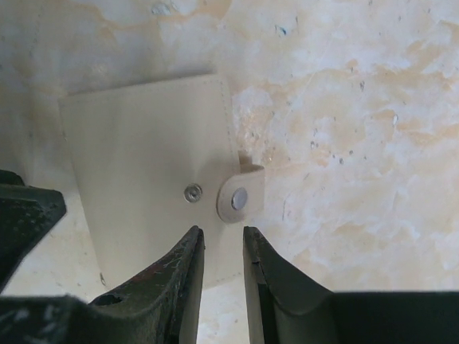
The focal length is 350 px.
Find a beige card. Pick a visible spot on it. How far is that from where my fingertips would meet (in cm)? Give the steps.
Where the fingertips would meet: pixel (224, 232), depth ≈ 14.9 cm
Beige card: pixel (147, 132), depth ≈ 15.3 cm
Forward = object depth − fingertip depth = 15.3 − 14.9 = 0.4 cm
Right of the fingertips ≈ -3.4 cm
Down from the fingertips ≈ -4.4 cm
Straight-line distance = √(forward² + right² + down²) = √(0.4² + (-3.4)² + (-4.4)²) = 5.6 cm
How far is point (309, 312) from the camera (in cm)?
4.1
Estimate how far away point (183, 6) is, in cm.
15.7
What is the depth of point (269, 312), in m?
0.073
